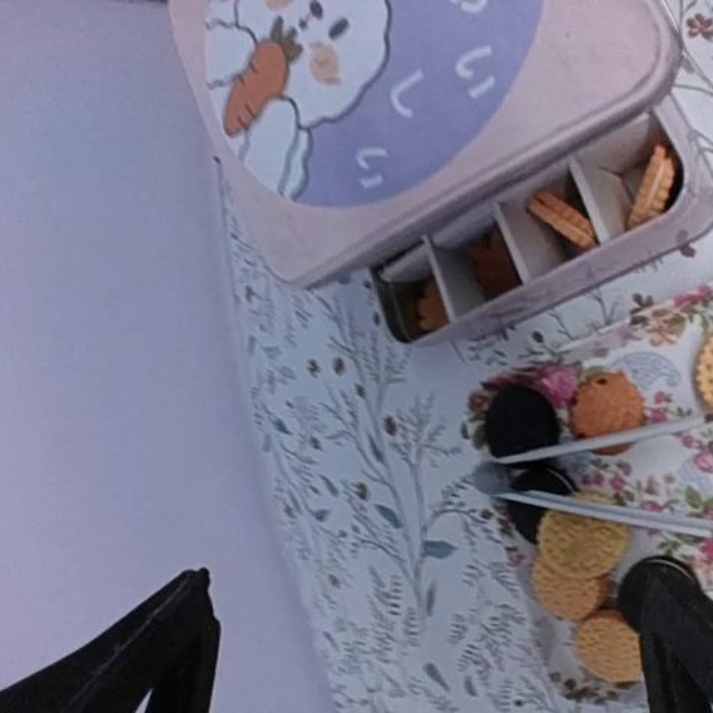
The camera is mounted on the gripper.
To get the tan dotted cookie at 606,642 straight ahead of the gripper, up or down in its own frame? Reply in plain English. In the gripper's own frame, pointing straight at the tan dotted cookie at 606,642 requires the gripper to move down.
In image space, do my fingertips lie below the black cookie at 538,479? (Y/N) Y.
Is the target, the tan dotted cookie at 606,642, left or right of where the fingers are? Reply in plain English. Measured against the claw, the tan dotted cookie at 606,642 lies right.
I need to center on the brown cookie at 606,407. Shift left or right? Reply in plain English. The brown cookie at 606,407 is positioned to the gripper's right.
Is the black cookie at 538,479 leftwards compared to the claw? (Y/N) N
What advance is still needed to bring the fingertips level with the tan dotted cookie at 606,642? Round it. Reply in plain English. Projected onto the approach axis, the distance from the fingertips to the tan dotted cookie at 606,642 comes to 8 cm.
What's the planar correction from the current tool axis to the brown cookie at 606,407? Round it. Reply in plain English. Aligning the claw with the brown cookie at 606,407 in the end effector's frame takes 9 cm to the right and 4 cm down.
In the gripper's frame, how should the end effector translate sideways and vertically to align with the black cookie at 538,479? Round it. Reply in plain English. To center the black cookie at 538,479 on the tool axis, the gripper moves 6 cm to the right and 9 cm down.
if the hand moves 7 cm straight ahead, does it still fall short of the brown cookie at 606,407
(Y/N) Y
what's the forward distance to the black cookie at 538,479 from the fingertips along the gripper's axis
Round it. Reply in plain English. Moving straight along its axis, the tool tip reaches the level of the black cookie at 538,479 after 15 cm.
